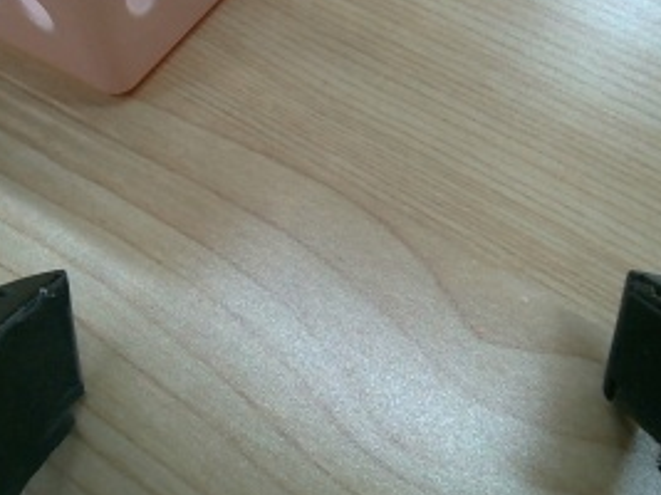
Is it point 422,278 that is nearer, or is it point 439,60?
point 422,278

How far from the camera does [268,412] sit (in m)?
0.09

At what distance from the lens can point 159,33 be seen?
0.12 metres

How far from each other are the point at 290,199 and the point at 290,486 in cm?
5.5

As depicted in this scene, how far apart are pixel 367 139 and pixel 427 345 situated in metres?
0.05

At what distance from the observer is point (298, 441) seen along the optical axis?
0.09 m

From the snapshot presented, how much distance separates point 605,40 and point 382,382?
3.94 inches

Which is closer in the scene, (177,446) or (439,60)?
(177,446)

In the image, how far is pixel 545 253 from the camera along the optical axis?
11.0cm

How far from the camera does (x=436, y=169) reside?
117 millimetres

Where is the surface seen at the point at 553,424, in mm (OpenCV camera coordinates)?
(39, 31, 97)

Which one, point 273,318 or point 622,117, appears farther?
point 622,117

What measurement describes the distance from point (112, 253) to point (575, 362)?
3.56 inches

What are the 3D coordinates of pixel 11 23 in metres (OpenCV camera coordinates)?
(-0.068, -0.048, 0.111)

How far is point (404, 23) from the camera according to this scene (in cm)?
13.4

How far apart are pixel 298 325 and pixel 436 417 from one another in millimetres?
30

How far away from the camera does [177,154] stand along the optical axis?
0.376 ft

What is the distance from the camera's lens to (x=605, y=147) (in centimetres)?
12.1

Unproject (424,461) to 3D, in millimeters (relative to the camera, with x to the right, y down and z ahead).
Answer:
(16, 37, 93)

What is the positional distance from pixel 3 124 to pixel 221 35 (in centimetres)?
5.4

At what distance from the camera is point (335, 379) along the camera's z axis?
0.319ft
